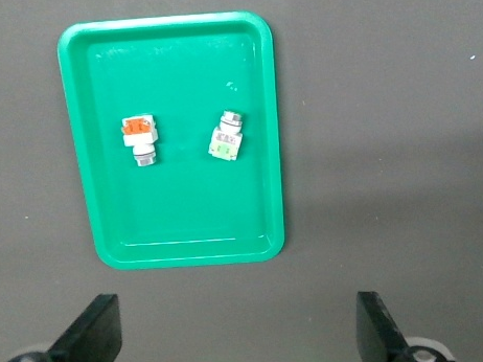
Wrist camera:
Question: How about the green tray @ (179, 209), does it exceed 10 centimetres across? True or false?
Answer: true

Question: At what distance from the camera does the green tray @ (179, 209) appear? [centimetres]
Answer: Depth: 58 centimetres.

